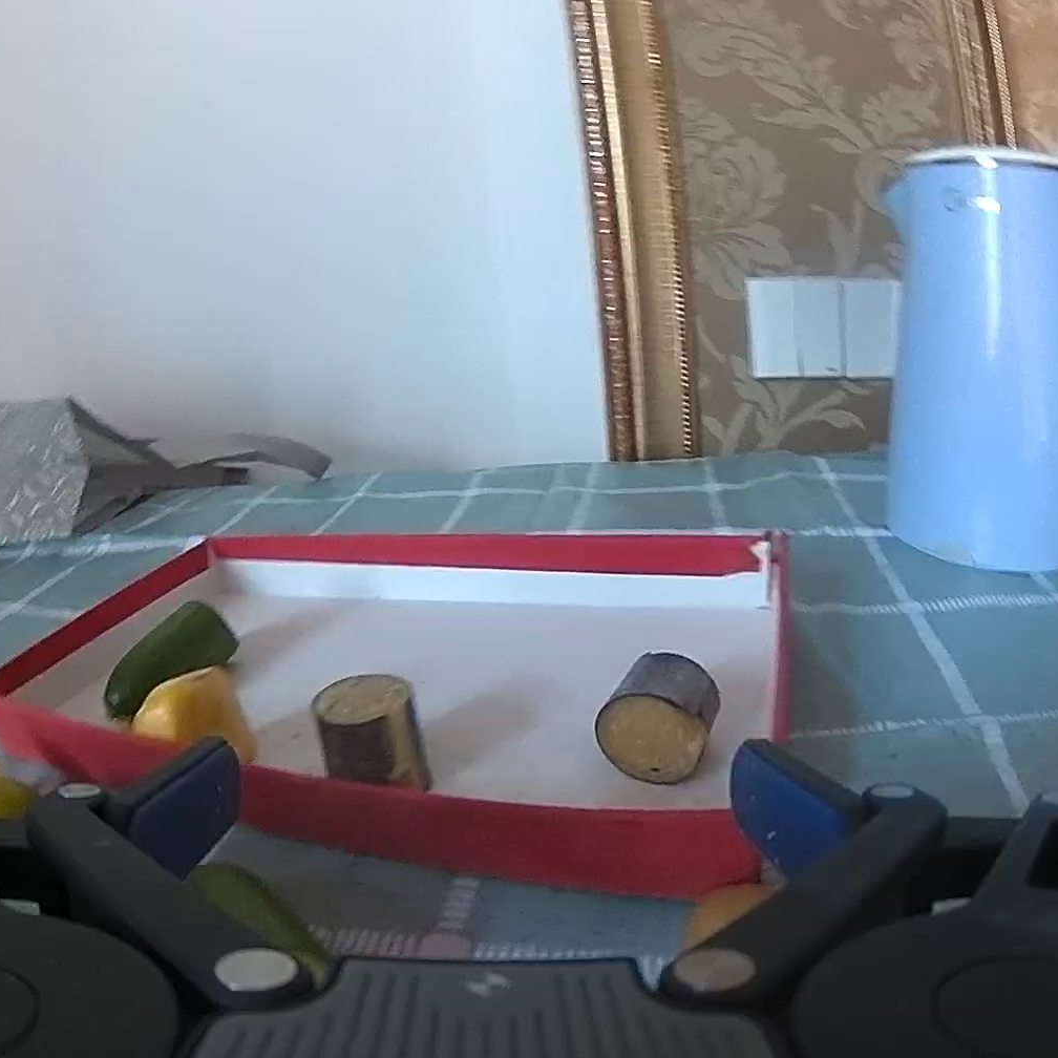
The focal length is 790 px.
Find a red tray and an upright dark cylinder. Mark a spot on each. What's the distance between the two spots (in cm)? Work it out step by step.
Red tray: pixel (468, 831), depth ≈ 20.4 cm
Upright dark cylinder: pixel (374, 732), depth ≈ 24.1 cm
Offset in the image plane ≈ 3.6 cm
Depth offset = 24.1 − 20.4 = 3.7 cm
Straight-line distance = √(offset in the image plane² + depth offset²) = √(3.6² + 3.7²) = 5.2 cm
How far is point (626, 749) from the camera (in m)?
0.242
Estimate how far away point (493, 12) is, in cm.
65.1
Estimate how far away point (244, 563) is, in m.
0.438
